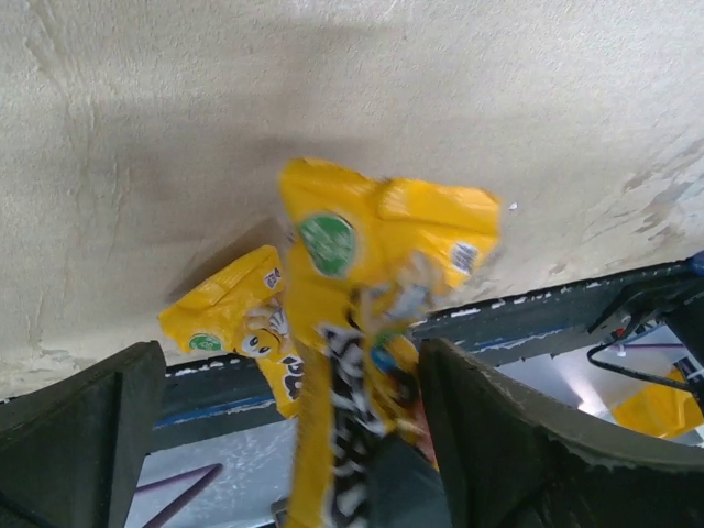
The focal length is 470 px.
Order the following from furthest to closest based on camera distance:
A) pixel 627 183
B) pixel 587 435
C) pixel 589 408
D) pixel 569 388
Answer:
pixel 589 408 → pixel 569 388 → pixel 627 183 → pixel 587 435

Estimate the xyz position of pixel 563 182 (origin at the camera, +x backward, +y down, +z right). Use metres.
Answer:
(-0.244, -0.041, 0.105)

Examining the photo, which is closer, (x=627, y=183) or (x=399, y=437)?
(x=399, y=437)

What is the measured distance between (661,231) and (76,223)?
36.1 centimetres

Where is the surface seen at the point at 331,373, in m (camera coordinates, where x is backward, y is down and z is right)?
(-0.130, 0.030, -0.006)

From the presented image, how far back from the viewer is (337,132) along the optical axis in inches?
6.56

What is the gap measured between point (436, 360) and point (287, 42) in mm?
98

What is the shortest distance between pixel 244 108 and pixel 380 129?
2.02 inches

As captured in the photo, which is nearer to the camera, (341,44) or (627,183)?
(341,44)

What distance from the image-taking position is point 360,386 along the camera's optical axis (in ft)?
0.427

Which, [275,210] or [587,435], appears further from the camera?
[275,210]

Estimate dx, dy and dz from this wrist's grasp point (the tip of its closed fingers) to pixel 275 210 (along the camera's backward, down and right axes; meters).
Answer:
(-0.040, -0.048, -0.012)

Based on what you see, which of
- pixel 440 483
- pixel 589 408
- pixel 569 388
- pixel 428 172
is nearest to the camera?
pixel 440 483

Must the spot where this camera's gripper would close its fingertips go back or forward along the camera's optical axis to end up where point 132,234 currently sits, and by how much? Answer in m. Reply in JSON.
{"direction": "forward", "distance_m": 0.023}

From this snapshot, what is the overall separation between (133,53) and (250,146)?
0.154ft

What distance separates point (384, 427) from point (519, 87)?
0.436ft

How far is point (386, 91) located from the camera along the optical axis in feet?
0.526

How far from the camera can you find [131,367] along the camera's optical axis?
115 millimetres

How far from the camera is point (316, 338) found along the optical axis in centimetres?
12.9

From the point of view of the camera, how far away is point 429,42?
15.1 centimetres

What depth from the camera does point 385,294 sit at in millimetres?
123

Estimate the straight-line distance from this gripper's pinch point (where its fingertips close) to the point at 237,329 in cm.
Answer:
5.6

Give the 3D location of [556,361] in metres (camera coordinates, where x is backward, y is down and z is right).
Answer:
(-0.498, 0.100, 0.208)

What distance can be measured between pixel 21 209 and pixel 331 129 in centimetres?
10.6

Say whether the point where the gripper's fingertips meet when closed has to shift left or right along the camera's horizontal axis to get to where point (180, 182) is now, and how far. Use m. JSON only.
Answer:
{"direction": "left", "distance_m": 0.040}

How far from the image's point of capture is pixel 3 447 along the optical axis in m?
0.067

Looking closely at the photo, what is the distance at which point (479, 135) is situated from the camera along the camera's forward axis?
7.65 inches
